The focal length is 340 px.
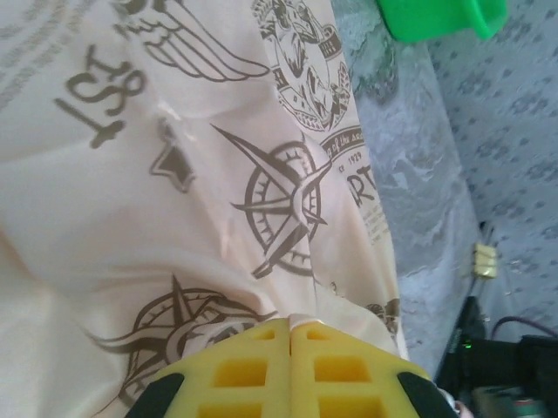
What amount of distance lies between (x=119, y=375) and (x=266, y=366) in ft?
0.34

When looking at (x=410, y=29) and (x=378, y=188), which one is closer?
(x=378, y=188)

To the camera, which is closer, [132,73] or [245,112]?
[132,73]

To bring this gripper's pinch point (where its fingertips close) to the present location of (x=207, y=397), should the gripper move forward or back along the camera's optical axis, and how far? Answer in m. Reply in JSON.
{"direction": "back", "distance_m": 0.035}

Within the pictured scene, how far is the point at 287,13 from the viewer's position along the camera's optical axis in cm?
26.9

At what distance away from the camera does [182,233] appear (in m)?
0.15

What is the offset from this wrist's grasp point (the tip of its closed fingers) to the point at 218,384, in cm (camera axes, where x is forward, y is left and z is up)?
(-2.7, 1.4, 0.1)

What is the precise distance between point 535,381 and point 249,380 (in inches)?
15.88

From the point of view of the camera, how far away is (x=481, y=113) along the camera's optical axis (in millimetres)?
574

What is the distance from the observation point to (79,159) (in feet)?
0.46

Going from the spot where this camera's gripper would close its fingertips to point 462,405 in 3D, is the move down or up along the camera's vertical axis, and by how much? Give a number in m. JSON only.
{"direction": "down", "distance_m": 0.169}

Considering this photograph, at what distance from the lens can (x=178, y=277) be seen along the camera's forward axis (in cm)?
15.0

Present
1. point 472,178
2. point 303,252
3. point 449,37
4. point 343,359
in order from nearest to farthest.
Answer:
1. point 343,359
2. point 303,252
3. point 449,37
4. point 472,178

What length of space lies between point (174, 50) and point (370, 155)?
213 mm

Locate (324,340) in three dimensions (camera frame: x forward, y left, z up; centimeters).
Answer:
(7.6, -0.9, -2.9)

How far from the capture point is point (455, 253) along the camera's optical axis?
18.59 inches

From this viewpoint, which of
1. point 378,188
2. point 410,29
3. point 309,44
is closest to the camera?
point 309,44

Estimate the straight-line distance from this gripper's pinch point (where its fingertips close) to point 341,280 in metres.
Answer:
0.16

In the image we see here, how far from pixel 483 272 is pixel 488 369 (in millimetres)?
171

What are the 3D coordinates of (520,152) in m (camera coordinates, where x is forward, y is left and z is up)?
(0.564, -0.395, 0.095)

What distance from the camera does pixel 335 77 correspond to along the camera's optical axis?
1.005 feet

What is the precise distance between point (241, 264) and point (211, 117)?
7.8cm

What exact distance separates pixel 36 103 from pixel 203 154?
0.07 m

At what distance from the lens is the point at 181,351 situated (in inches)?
6.01

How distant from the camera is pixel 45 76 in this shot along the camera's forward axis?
14.0 centimetres

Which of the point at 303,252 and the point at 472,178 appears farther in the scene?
the point at 472,178

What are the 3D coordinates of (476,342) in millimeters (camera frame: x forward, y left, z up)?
(410, -234, -162)
